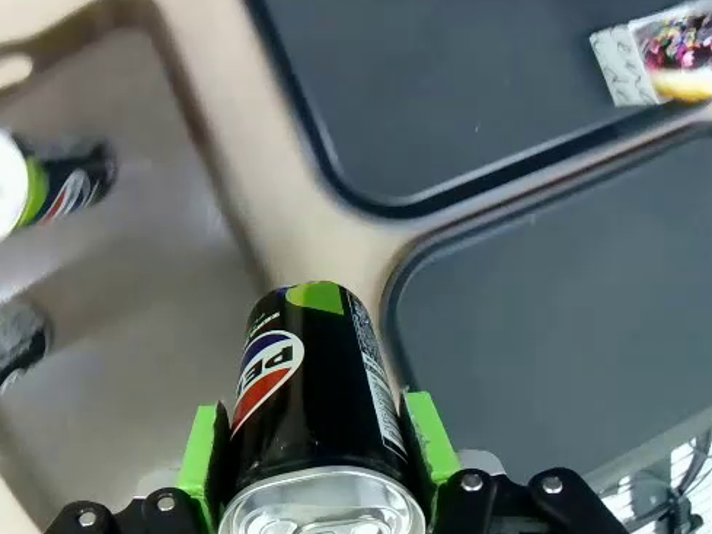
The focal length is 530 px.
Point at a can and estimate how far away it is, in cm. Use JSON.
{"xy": [322, 521], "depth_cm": 10.7}
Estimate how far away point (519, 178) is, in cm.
32.2
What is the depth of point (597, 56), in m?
0.296
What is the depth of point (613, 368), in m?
0.353
